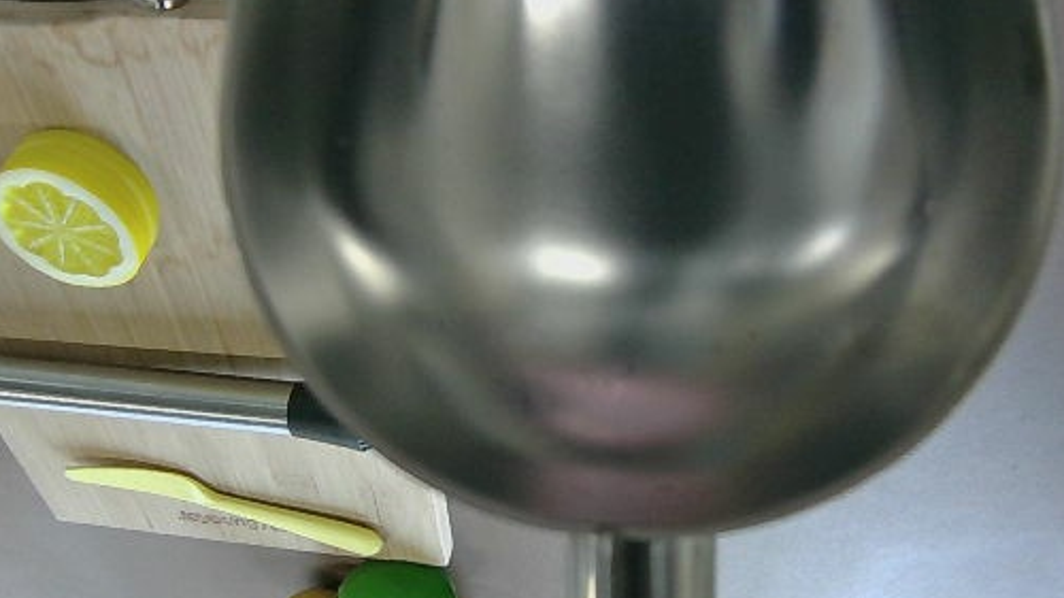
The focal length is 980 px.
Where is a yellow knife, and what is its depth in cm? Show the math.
Pixel: (337, 533)
Endpoints: (88, 466), (381, 542)
Span in pixels = √((381 - 88)² + (542 - 466)²) = 303 px
Actual span ≈ 15.9 cm
Depth = focal length × actual span / span in pixels = 980 × 15.9 / 303 = 51.4 cm
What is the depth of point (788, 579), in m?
0.54
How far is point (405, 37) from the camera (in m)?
0.12
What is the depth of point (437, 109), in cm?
11.6
